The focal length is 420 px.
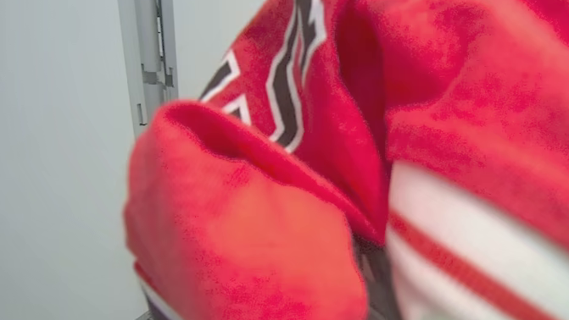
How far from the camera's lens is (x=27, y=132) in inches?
21.19

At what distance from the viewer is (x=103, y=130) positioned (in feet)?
2.056

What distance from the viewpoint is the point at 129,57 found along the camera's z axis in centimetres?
63.7

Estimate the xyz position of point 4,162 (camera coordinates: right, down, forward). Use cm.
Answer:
(-33.1, 0.5, 52.3)

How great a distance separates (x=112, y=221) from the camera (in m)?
0.671

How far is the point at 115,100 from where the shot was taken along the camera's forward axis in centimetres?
63.3

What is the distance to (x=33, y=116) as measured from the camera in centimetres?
53.9

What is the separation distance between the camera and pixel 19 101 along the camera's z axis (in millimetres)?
521

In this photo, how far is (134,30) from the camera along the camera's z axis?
2.079 ft

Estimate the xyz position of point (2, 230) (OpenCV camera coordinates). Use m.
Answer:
(-0.346, 0.088, 0.536)

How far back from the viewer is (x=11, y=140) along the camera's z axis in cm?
52.4

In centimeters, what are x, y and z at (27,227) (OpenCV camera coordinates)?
(-33.0, 8.8, 56.1)
